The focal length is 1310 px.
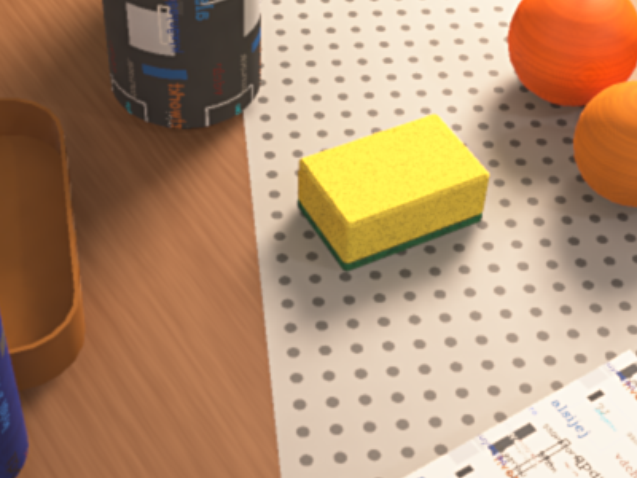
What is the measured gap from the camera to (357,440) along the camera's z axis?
2.040ft

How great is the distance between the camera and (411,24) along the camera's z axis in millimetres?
842

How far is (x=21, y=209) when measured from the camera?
715mm

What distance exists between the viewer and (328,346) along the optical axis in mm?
660

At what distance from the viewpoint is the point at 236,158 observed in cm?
75.2

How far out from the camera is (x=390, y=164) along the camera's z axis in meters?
0.699

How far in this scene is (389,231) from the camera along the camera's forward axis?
68.7cm

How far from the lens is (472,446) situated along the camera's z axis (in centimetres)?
57.8

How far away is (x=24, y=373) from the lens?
0.628m

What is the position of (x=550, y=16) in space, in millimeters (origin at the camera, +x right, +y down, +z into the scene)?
(132, -127, 746)

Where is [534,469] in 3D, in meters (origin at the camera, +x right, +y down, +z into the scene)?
(0.094, 0.101, 0.571)
